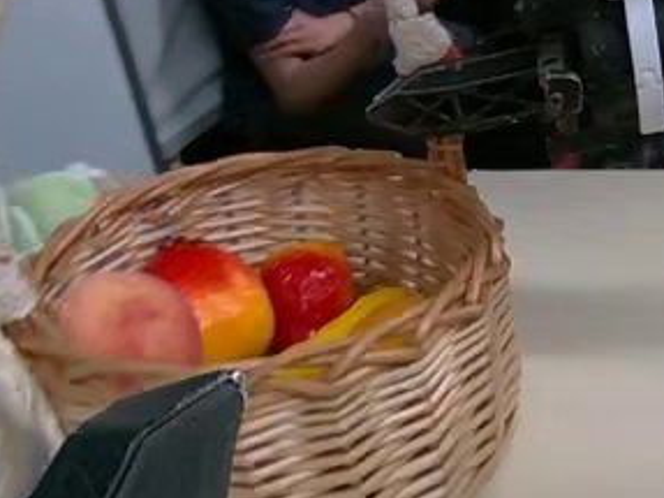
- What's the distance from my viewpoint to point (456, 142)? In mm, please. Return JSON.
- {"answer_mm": 414}
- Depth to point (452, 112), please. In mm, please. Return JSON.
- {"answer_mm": 369}
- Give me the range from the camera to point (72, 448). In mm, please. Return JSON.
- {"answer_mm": 80}
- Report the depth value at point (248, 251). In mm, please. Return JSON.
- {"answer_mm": 491}
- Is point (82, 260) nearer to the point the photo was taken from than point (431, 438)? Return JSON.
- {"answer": false}
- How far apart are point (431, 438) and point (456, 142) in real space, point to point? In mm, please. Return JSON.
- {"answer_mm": 141}
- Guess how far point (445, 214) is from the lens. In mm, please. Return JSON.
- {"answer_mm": 423}
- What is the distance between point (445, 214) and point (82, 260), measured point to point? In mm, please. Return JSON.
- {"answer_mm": 168}
